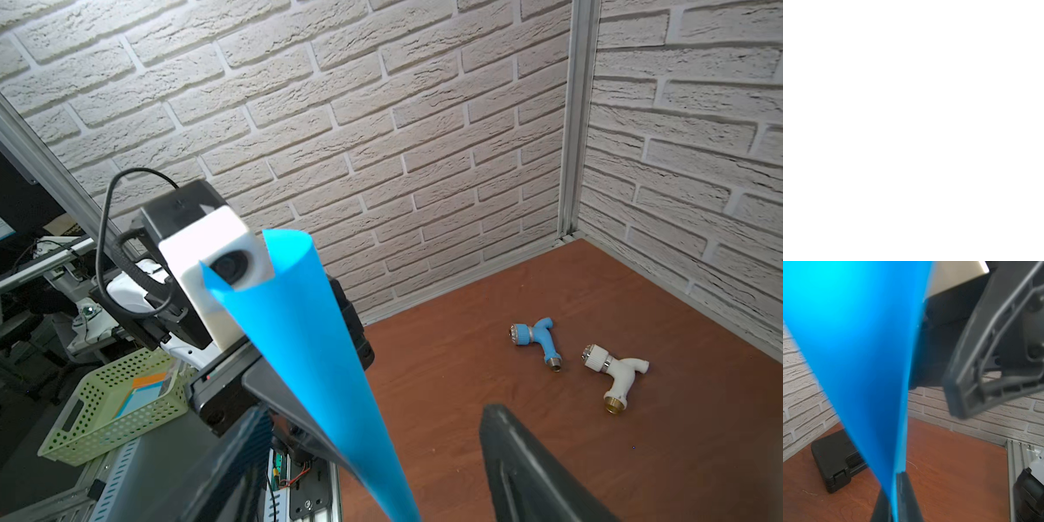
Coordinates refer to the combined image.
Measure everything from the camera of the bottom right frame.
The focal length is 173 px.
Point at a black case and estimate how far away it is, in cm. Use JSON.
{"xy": [835, 462], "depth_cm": 53.8}
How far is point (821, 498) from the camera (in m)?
0.494
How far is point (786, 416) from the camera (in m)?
0.633
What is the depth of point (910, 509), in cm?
6.7
